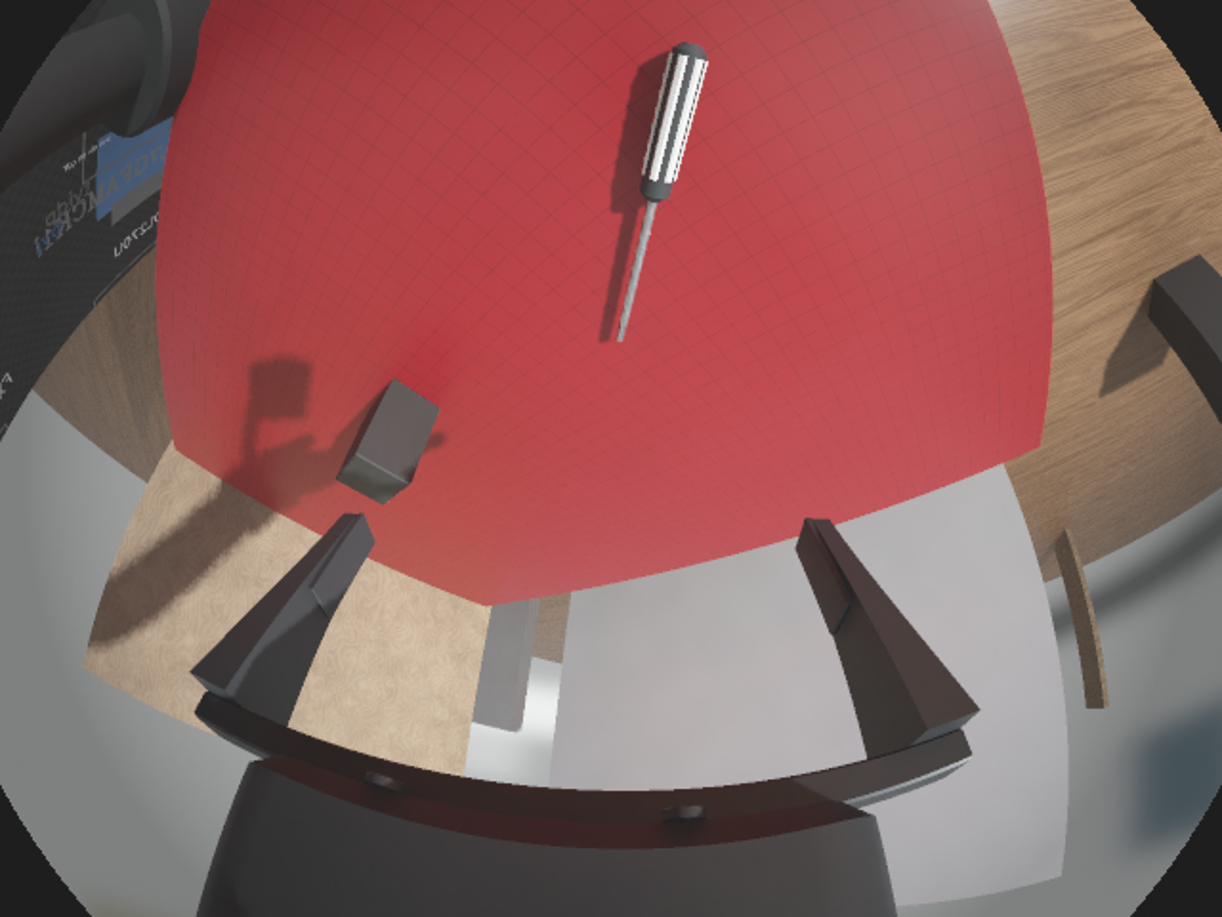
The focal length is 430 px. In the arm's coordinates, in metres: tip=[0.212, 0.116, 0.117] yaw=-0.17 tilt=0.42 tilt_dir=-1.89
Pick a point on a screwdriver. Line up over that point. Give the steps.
Screwdriver: pixel (665, 148)
Spot straight below the gripper: (617, 249)
Gap right in the picture ≈ 0.017 m
Gap up in the picture ≈ 0.048 m
Picture right, in the arm's axes = (cos(yaw), sin(yaw)) = (cos(-0.17), sin(-0.17)) = (0.986, -0.169)
Picture up, in the arm's axes = (-sin(yaw), cos(yaw)) = (0.169, 0.986)
Move = gap right × picture right + gap up × picture up = 0.017 × (0.986, -0.169) + 0.048 × (0.169, 0.986) = (0.025, 0.044) m
Goal = tip + move = (0.212, 0.116) + (0.025, 0.044) = (0.237, 0.160) m
Length of the move = √(0.025² + 0.044²) = 0.051 m
Lined up to begin with (within 0.02 m)? 0.051 ≥ 0.02, so no
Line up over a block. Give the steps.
Block: pixel (388, 444)
Spot straight below the gripper: (617, 249)
Gap right in the picture ≈ -0.128 m
Gap up in the picture ≈ -0.090 m
Picture right, in the arm's axes = (cos(yaw), sin(yaw)) = (cos(-0.17), sin(-0.17)) = (0.986, -0.169)
Picture up, in the arm's axes = (-sin(yaw), cos(yaw)) = (0.169, 0.986)
Move = gap right × picture right + gap up × picture up = -0.128 × (0.986, -0.169) + (-0.090) × (0.169, 0.986) = (-0.141, -0.067) m
Goal = tip + move = (0.212, 0.116) + (-0.141, -0.067) = (0.071, 0.049) m
Length of the move = √((-0.141)² + (-0.067)²) = 0.156 m
Lined up to begin with (within 0.02 m)? 0.156 ≥ 0.02, so no
